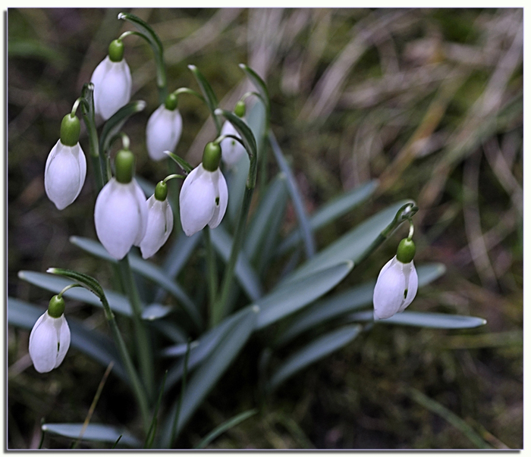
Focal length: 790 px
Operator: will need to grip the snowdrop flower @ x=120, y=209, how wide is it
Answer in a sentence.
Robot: I'd put it at 0.012 m.
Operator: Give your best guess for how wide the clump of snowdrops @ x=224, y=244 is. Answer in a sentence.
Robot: I'd put it at 0.135 m.
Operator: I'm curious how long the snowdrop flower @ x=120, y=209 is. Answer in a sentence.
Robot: It comes to about 0.025 m.
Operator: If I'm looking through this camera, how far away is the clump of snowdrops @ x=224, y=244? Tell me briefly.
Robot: Depth: 0.249 m.
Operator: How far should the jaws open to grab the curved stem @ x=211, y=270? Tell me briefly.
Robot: 0.003 m
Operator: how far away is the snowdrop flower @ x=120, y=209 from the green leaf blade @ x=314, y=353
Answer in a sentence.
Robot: It's about 0.092 m.
